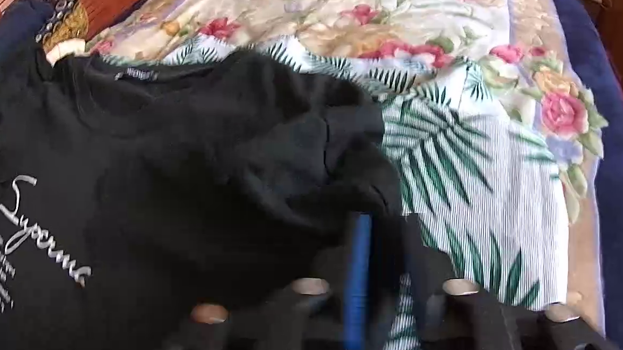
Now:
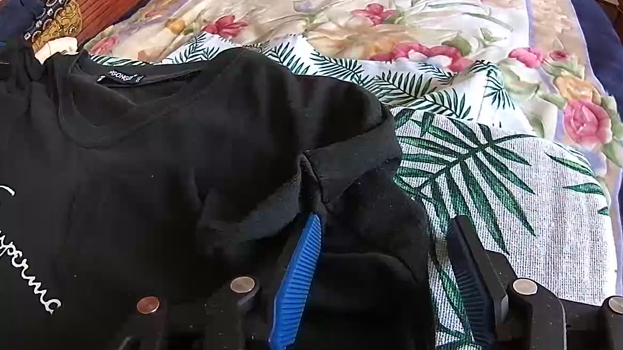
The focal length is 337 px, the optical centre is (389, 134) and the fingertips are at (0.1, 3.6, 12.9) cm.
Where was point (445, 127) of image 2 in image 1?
[421, 111]
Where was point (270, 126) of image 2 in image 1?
[279, 115]
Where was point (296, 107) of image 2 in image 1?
[300, 99]
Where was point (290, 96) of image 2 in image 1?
[294, 89]
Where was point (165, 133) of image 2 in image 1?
[184, 122]
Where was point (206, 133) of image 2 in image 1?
[222, 122]
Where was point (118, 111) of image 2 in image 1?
[139, 104]
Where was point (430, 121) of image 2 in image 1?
[409, 106]
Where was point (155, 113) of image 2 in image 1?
[173, 105]
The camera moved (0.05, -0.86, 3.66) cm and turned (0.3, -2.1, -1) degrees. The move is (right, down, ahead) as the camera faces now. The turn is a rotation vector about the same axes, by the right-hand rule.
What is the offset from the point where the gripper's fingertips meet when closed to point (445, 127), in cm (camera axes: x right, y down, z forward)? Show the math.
Match in image 1: (421, 111)
Lens distortion: small
Corrected for the turn = (421, 111) rotated by (-0.3, 2.1, 1) degrees = (434, 113)
Parallax in y = 113 − 127 = -14 px
Pixels from centre = 113 − 134 = -21 px
Depth = (focal length × move down − pixels from centre × move ahead) ÷ parallax = (337 × (-0.86) − (-21) × 3.66) ÷ (-14) = (-289.82 − (-76.86)) ÷ (-14) = -212.96 ÷ (-14) = 15.2 cm
Right of the camera = (x − centre x) × depth ÷ focal length = (445 − 389) × 15.2 ÷ 337 = 2.5 cm
Down from the camera = (y − centre y) × depth ÷ focal length = (127 − 134) × 15.2 ÷ 337 = -0.3 cm
From the fingertips = (right, down, depth) − fingertips = (2.5, -0.3, 15.2) − (0.1, 3.6, 12.9) = (2.4, -3.9, 2.3) cm
Between the fingers? no
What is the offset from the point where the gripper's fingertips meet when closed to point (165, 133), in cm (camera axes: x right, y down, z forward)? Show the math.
Match in image 1: (184, 122)
Lens distortion: too large to triangulate
Depth ≈ 13.9 cm
Right of the camera ≈ -11.1 cm
Down from the camera ≈ 0.0 cm
From the fingertips = (right, down, depth) − fingertips = (-11.1, 0.0, 13.9) − (0.1, 3.6, 12.9) = (-11.2, -3.6, 1.0) cm
Between the fingers? no
